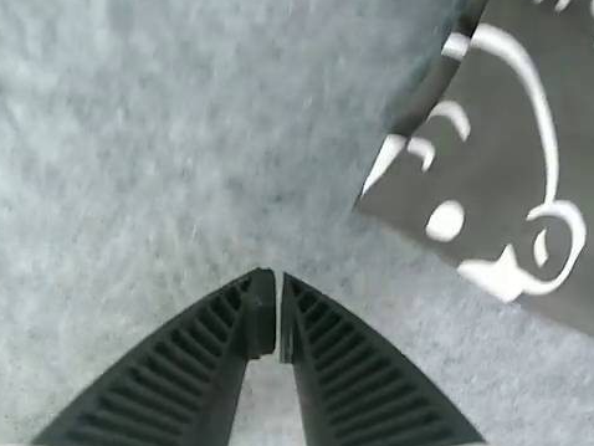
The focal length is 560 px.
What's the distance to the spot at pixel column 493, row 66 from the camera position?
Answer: about 157 millimeters
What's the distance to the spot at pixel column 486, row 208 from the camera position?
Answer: about 167 millimeters
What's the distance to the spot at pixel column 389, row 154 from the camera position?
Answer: about 178 millimeters
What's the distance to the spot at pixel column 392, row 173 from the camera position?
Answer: about 169 millimeters
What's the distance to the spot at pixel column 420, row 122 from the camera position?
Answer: about 172 millimeters
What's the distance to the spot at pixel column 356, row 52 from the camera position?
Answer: about 190 millimeters
